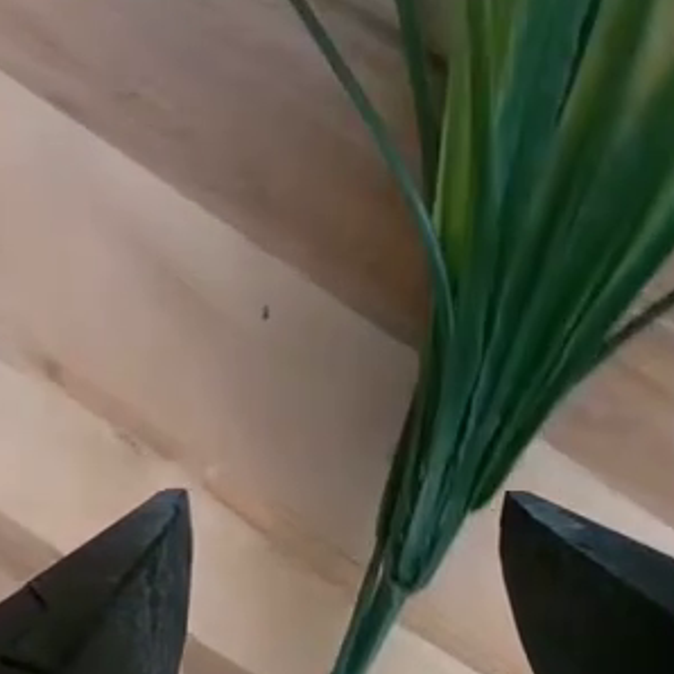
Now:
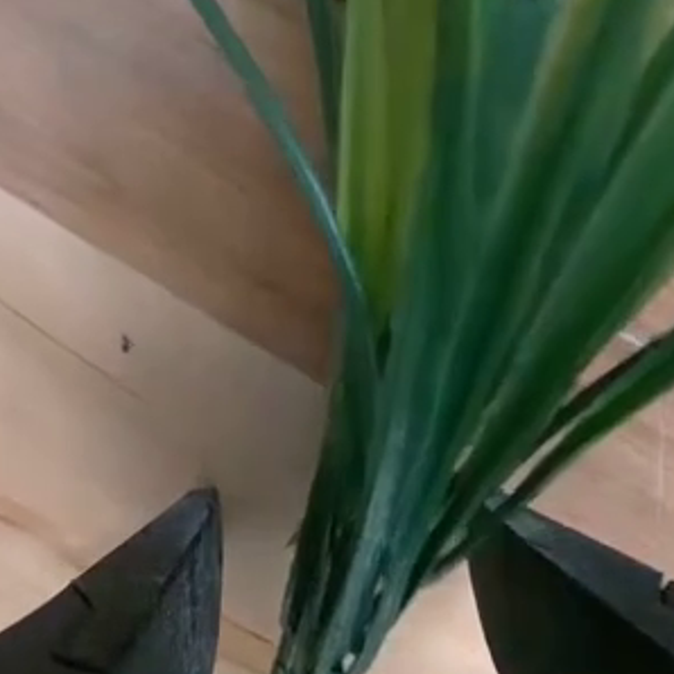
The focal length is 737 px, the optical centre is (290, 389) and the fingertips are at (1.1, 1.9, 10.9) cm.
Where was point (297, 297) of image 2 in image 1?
[399, 281]
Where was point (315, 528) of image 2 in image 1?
[402, 459]
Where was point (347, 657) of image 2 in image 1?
[422, 565]
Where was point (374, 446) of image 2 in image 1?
[439, 412]
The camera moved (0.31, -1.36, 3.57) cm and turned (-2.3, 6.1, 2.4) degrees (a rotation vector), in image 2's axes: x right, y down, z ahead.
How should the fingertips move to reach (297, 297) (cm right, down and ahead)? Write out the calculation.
Same point in image 1: (399, 281)
Lens distortion: small
With the camera's turn undone = (399, 281) rotated by (2.3, -6.1, -2.4) degrees = (315, 249)
Shift in y = 249 − 297 = -48 px
Pixels from centre = 249 − 389 = -140 px
Depth = (focal length × move down − pixels from centre × move ahead) / shift = (737 × (-1.36) − (-140) × 3.57) / (-48) = (-1002.32 − (-499.8)) / (-48) = -502.52 / (-48) = 10.5 cm
Right of the camera = (x − centre x) × depth / focal length = (297 − 290) × 10.5 / 737 = 0.1 cm
Down from the camera = (y − centre y) × depth / focal length = (297 − 389) × 10.5 / 737 = -1.3 cm
Offset = (right, down, depth) − fingertips = (0.1, -1.3, 10.5) − (1.1, 1.9, 10.9) = (-1.0, -3.2, -0.4) cm
Between the fingers? no
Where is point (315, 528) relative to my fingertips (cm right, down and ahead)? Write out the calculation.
Same point in image 1: (402, 459)
Lens distortion: small
With the camera's turn undone = (402, 459) rotated by (2.3, -6.1, -2.4) degrees = (325, 426)
Shift in y = 426 − 528 = -102 px
Pixels from centre = 426 − 389 = 37 px
Depth = (focal length × move down − pixels from centre × move ahead) / shift = (737 × (-1.36) − 37 × 3.57) / (-102) = (-1002.32 − 132.09) / (-102) = -1134.41 / (-102) = 11.1 cm
Right of the camera = (x − centre x) × depth / focal length = (315 − 290) × 11.1 / 737 = 0.4 cm
Down from the camera = (y − centre y) × depth / focal length = (528 − 389) × 11.1 / 737 = 2.1 cm
Offset = (right, down, depth) − fingertips = (0.4, 2.1, 11.1) − (1.1, 1.9, 10.9) = (-0.7, 0.2, 0.2) cm
Between the fingers? yes
